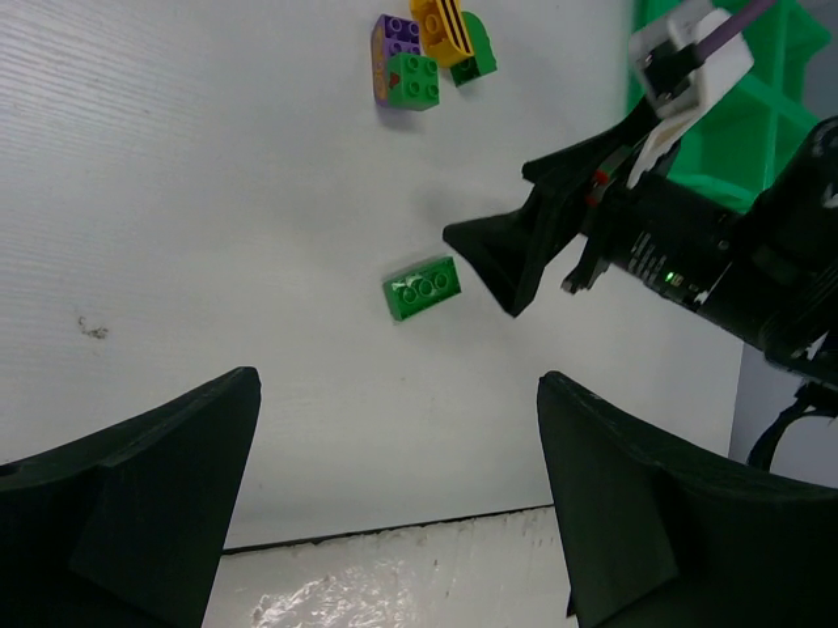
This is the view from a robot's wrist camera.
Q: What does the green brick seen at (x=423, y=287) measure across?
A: 3.3 centimeters.
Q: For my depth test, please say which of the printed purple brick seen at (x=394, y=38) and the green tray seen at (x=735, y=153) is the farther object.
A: The green tray.
